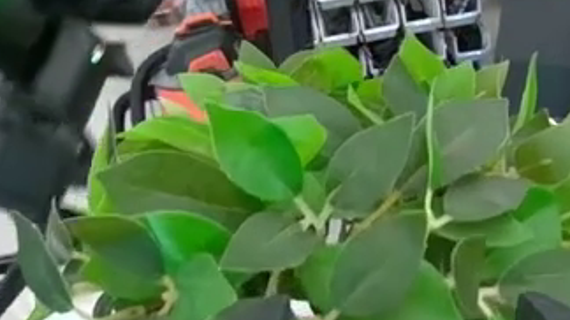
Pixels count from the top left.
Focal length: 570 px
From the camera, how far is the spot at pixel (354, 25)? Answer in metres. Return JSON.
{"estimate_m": 2.299}
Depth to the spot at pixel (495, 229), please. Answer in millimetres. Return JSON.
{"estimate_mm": 162}
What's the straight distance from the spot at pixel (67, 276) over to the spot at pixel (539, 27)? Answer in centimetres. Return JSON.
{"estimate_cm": 213.9}
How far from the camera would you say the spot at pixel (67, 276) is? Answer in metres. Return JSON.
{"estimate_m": 0.181}
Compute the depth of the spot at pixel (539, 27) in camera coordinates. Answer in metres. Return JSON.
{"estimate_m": 2.010}
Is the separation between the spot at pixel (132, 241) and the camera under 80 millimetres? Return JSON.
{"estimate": false}
